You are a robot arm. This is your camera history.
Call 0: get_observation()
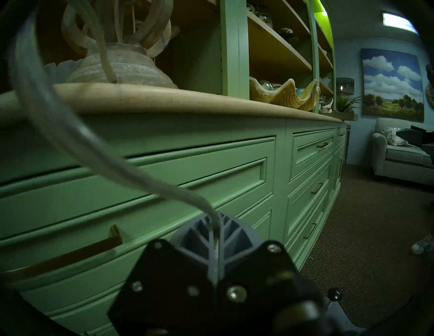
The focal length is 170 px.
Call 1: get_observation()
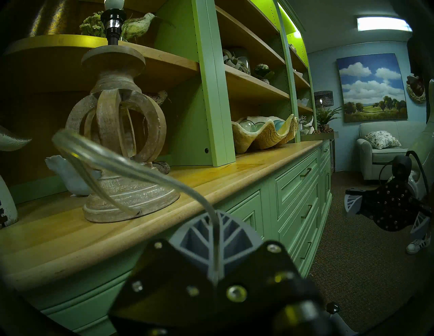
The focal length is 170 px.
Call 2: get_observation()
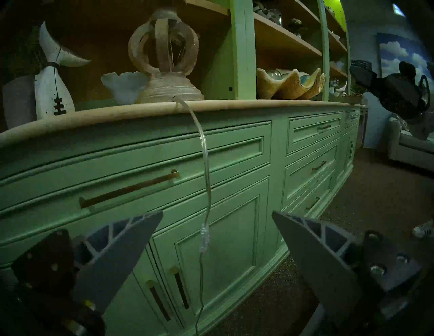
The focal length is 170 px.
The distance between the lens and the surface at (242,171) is 18 inches.
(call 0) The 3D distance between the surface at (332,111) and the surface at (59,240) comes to 81 inches.
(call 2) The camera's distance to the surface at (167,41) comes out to 10 inches.
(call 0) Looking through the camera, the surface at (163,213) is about 7 inches away.
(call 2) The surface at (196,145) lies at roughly 13 inches from the camera.
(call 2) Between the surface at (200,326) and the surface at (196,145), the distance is 25 inches.
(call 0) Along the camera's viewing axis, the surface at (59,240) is 4 inches out.
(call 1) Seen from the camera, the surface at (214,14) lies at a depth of 19 inches.
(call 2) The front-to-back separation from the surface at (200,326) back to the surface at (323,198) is 25 inches.
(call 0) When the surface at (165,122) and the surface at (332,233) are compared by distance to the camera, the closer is the surface at (165,122).
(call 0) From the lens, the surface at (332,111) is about 61 inches away.
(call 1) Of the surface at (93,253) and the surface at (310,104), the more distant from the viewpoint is the surface at (310,104).
